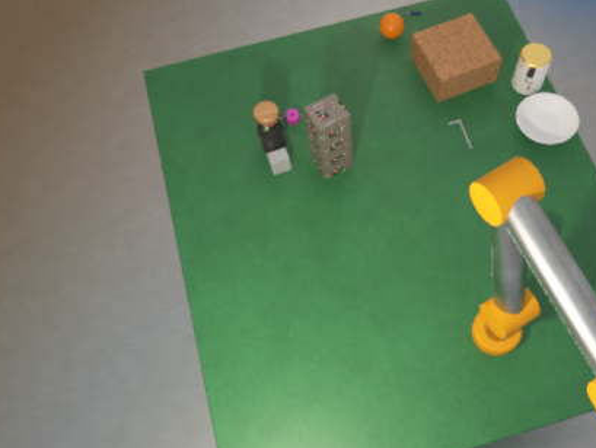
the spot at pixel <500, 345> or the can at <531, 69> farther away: The can at <531, 69>.
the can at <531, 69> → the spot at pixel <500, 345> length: 0.66 metres.
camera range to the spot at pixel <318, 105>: 1.35 metres.
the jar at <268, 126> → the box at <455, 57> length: 0.49 metres.
